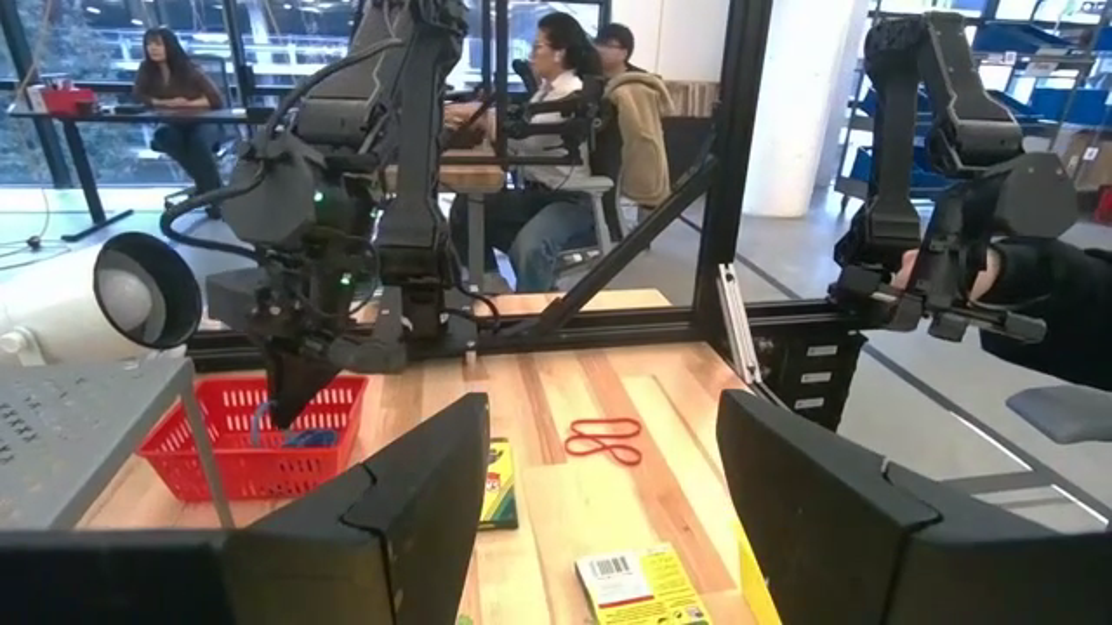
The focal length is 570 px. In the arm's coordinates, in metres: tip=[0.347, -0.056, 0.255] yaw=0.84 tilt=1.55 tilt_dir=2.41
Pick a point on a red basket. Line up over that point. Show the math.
Red basket: at (268, 471)
Where the gripper would land: below the image
Error right in the image ≈ -0.235 m
Error up in the image ≈ 0.266 m
Image right, in the arm's axes = (cos(yaw), sin(yaw)) = (cos(0.84), sin(0.84)) = (0.667, 0.745)
Image up, in the arm's axes = (-sin(yaw), cos(yaw)) = (-0.745, 0.667)
Move = error right · image right + error up · image up = -0.235 · (0.667, 0.745) + 0.266 · (-0.745, 0.667) = (-0.355, 0.002) m
Goal = tip + move = (0.347, -0.056) + (-0.355, 0.002) = (-0.008, -0.054) m
Length of the move = √((-0.355)² + 0.002²) = 0.355 m
Lined up to begin with (within 0.02 m)? 0.355 ≥ 0.02, so no
